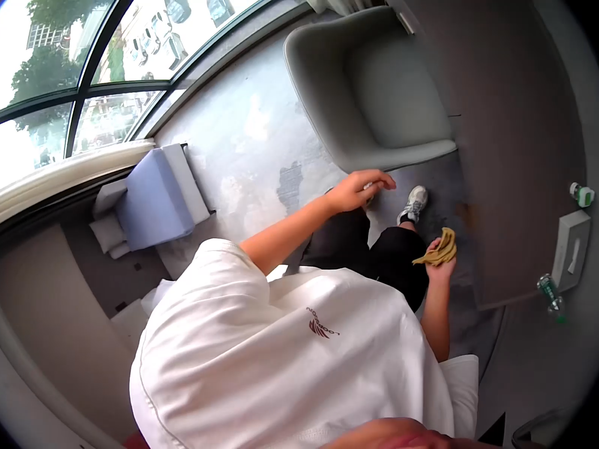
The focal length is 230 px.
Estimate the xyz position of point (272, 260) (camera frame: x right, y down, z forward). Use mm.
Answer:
(-53, 72, 459)

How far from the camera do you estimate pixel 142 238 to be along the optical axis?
1946 mm

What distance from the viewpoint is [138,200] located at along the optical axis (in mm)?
1702

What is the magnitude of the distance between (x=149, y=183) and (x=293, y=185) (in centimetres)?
117.1

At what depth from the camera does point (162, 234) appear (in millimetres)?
1765

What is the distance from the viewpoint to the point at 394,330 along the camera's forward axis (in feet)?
0.856

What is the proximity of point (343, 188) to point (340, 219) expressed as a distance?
0.833ft

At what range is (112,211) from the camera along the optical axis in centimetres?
194.3

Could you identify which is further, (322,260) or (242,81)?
(242,81)

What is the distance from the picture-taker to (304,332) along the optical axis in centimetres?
22.3

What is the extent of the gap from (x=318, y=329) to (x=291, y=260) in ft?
1.125

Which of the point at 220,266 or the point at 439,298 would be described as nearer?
the point at 220,266

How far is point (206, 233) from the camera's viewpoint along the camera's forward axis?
82.44 inches

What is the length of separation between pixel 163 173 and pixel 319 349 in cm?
174.0

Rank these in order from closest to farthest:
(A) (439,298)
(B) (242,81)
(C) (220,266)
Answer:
(C) (220,266), (A) (439,298), (B) (242,81)

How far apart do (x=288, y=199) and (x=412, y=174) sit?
84.4 cm

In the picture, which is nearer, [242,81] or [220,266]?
[220,266]

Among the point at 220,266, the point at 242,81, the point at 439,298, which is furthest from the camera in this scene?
the point at 242,81

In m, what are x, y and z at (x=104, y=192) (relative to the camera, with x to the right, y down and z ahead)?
(-1.712, -0.264, 1.489)

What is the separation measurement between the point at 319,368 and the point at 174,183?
173.5 centimetres

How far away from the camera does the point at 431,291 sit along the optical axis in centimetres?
51.2

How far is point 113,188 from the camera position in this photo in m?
1.516

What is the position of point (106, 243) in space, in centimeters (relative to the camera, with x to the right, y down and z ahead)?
(-218.1, 24.9, 194.7)
